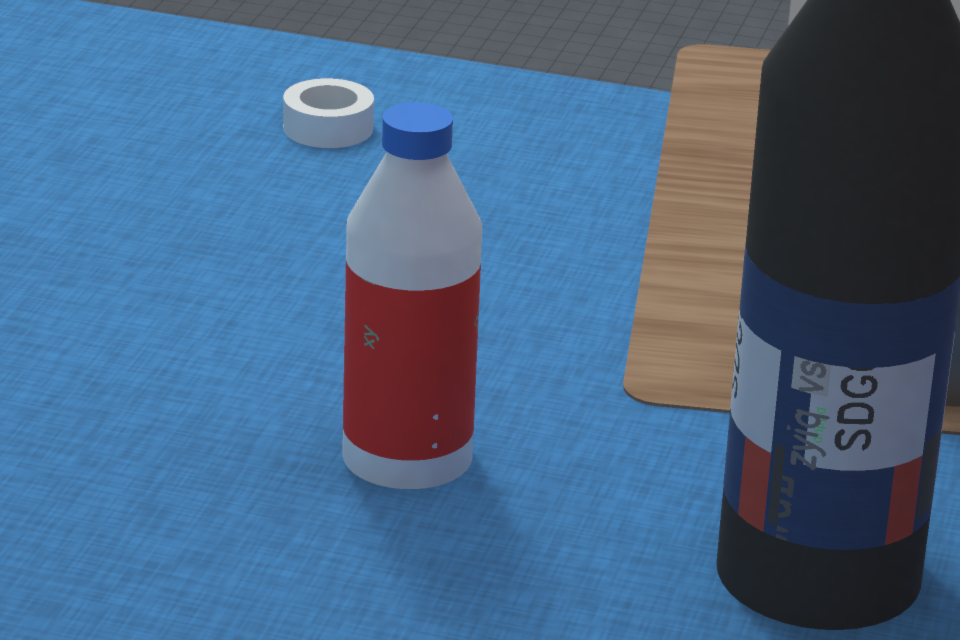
Input: distance from camera to the bottle located at <411, 310>?
Output: It's about 1.28 meters away.
Input: Distance between point <919, 421> and the bottle located at <411, 310> please
Output: I get 0.23 meters.
Input: What's the depth to point <919, 421>?
Output: I'd say 1.21 meters.
Input: distance from camera to point <926, 185>?
Output: Somewhere near 1.15 meters.
Input: Quick one: depth of point <899, 111>?
Output: Somewhere near 1.13 meters.
Input: From point <899, 111>, how far is point <538, 588>?
Output: About 0.27 meters apart.
Input: Looking from the camera, how much further away is point <511, 369> than point <856, 505>?
Output: Point <511, 369> is 0.21 meters farther back.
